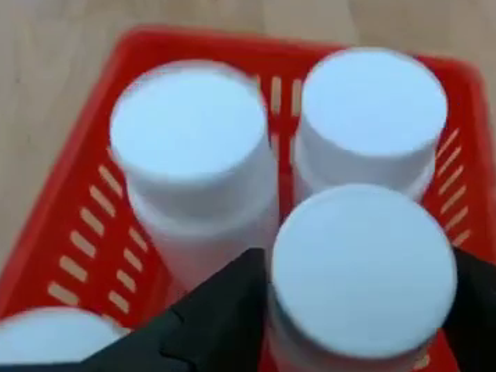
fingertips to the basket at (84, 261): 2.7 in
